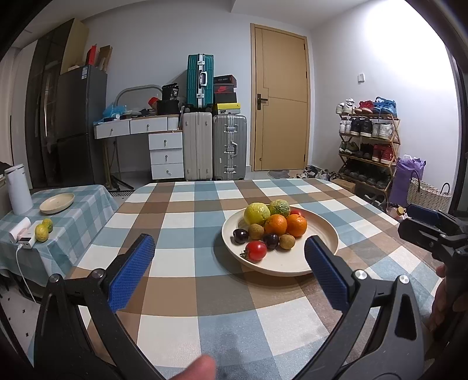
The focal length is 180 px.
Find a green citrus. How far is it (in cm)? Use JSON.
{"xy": [279, 207], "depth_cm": 37.9}
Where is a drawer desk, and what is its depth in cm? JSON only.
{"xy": [165, 152], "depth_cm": 199.7}
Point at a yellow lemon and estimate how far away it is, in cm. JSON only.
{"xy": [256, 212], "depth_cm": 35.6}
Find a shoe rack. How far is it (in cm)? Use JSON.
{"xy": [368, 143], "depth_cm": 152.2}
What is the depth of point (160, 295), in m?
0.20
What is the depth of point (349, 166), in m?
1.88
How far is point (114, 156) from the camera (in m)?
2.29
